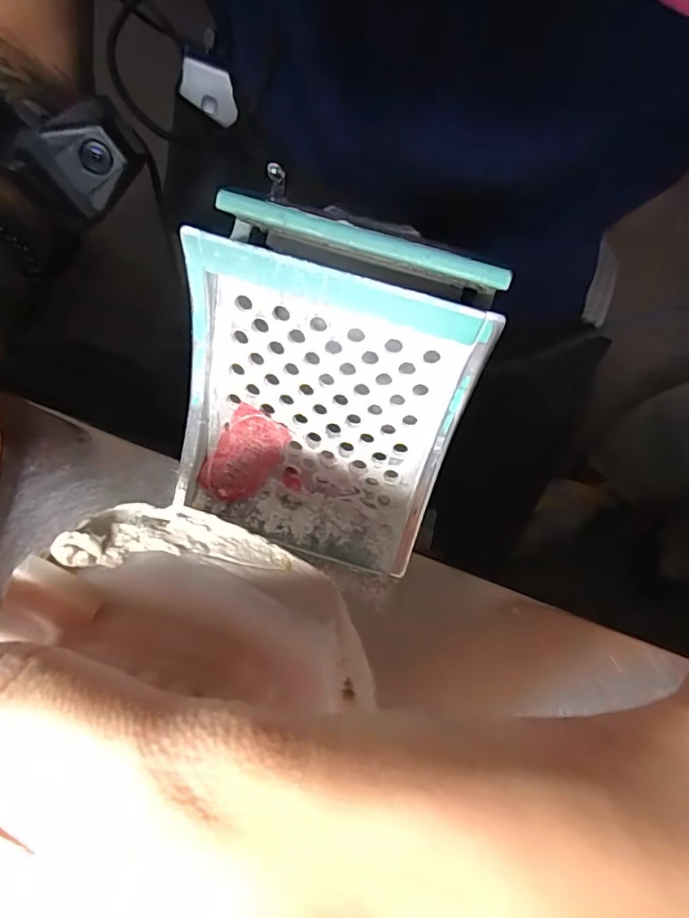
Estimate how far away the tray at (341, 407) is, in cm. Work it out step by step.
Opposite edges: (179, 232), (505, 325)
Actual size ≈ 9.2 cm
Size in pixels = √((505 - 179)² + (325 - 232)²) = 339 px
Focal length ≈ 550 px
Depth = focal length · actual size / size in pixels = 550 · 9.2 / 339 = 14.9 cm
